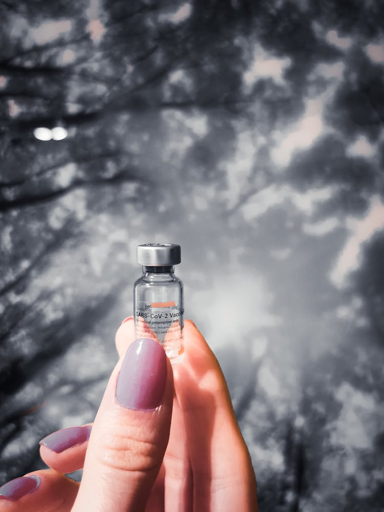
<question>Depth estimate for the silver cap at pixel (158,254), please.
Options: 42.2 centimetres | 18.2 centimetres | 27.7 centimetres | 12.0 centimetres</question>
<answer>12.0 centimetres</answer>
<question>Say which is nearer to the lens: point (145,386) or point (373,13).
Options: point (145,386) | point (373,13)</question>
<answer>point (145,386)</answer>
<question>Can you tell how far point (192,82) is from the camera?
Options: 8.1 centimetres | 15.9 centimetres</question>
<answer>15.9 centimetres</answer>
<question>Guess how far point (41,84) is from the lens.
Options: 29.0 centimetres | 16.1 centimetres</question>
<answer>16.1 centimetres</answer>
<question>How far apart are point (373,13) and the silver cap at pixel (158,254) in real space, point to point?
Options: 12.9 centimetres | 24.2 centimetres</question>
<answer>12.9 centimetres</answer>
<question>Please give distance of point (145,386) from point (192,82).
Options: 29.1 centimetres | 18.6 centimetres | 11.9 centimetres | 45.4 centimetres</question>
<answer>11.9 centimetres</answer>
